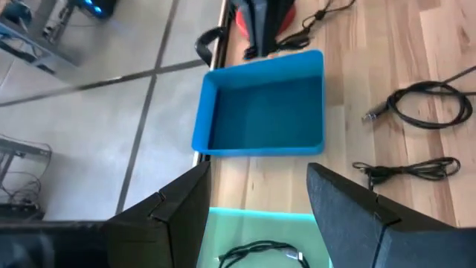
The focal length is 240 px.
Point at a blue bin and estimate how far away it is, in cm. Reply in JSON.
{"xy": [260, 115], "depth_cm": 51.4}
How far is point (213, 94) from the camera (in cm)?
56.0
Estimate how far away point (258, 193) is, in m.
0.456
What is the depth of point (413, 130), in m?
0.378
